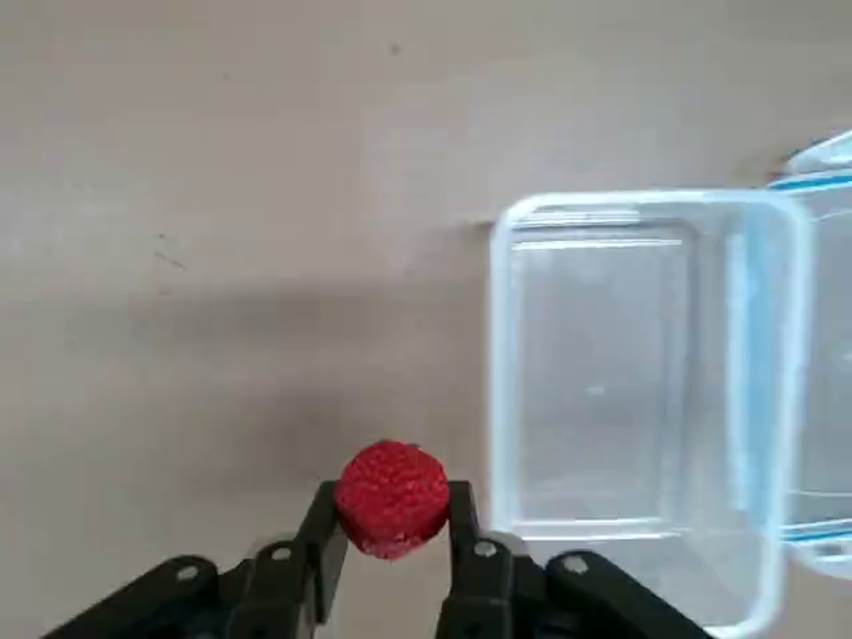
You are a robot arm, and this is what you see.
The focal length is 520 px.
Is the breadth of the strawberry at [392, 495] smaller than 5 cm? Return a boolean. true
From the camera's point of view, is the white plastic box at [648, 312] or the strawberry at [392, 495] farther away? the white plastic box
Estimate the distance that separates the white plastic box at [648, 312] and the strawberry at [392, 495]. 0.196 m
